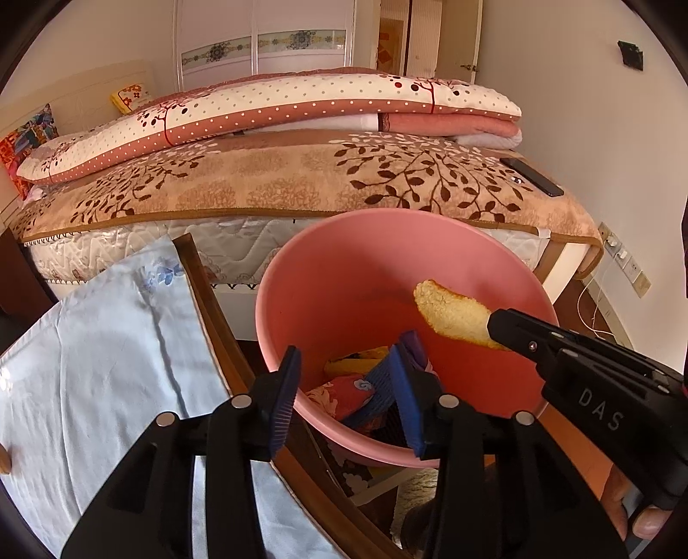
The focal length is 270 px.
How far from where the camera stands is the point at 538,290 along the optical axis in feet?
0.57

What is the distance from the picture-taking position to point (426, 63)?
228.5 centimetres

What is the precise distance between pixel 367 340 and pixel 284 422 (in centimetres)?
25.6

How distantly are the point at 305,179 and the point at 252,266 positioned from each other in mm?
177

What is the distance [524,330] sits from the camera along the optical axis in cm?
11.0

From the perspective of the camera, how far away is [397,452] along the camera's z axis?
9.7 cm

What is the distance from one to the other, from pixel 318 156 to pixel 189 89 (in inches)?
104.84

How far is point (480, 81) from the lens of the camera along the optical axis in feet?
5.19

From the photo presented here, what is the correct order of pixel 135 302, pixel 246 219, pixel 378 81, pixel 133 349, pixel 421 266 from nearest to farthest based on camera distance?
pixel 133 349 → pixel 135 302 → pixel 421 266 → pixel 246 219 → pixel 378 81

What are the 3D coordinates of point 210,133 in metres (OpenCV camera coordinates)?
(-0.304, -0.339, 0.469)

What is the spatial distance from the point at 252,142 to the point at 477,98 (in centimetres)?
48.7

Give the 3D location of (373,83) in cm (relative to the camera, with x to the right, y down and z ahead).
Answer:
(5.6, -40.2, 41.8)

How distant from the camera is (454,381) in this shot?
0.29 m

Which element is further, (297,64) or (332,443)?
(297,64)

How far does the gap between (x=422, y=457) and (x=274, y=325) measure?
12.1cm

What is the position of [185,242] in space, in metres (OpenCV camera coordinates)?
(-0.171, -0.044, 0.245)

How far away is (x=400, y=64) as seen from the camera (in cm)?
234.0

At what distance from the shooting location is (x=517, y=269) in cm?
19.8

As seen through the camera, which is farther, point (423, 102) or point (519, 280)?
point (423, 102)

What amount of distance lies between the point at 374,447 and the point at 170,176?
0.50 meters

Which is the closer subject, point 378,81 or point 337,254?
point 337,254

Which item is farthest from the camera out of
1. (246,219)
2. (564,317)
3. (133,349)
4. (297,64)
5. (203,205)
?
(297,64)

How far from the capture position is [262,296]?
0.524 feet
